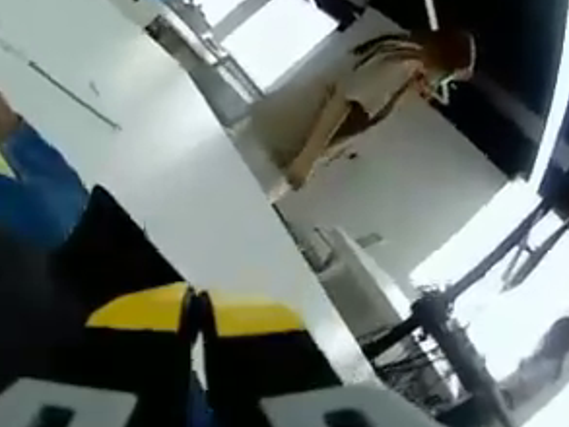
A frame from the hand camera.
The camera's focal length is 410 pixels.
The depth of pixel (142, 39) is 30 inches.
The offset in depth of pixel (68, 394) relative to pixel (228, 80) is -106 inches.
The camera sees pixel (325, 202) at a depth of 209 inches.
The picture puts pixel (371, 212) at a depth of 202 inches.
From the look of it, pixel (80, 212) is 8 inches from the camera.
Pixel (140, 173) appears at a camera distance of 13 inches.
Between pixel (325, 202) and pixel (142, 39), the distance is 182 inches.
